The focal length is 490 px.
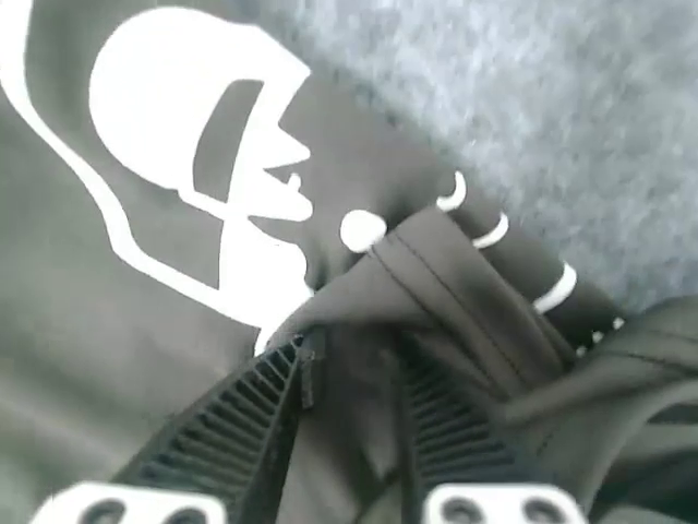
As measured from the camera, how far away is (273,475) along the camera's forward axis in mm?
97

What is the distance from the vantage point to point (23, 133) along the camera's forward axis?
113mm

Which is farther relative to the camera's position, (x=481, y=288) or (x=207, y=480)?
(x=481, y=288)

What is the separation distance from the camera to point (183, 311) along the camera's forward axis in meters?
0.125

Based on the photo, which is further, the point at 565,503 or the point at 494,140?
the point at 494,140

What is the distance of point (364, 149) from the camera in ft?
0.385

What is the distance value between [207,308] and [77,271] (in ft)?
0.107

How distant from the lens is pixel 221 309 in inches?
4.92

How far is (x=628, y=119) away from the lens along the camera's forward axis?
0.416 feet

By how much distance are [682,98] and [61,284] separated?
0.164 meters

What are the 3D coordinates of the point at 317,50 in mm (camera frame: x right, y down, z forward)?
(-10, -50, 116)

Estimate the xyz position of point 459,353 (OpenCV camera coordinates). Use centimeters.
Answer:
(2.6, 2.3, 12.7)

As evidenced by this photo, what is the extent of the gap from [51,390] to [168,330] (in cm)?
3.4

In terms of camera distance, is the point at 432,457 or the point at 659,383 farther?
the point at 659,383

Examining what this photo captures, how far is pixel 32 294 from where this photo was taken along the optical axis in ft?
0.400

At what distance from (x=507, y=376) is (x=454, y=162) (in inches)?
2.23

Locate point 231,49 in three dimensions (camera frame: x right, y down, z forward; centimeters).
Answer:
(-2.8, -4.8, 11.0)

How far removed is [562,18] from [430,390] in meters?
0.094

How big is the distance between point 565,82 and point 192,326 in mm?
112

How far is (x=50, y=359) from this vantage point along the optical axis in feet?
0.413

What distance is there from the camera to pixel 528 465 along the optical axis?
84 millimetres
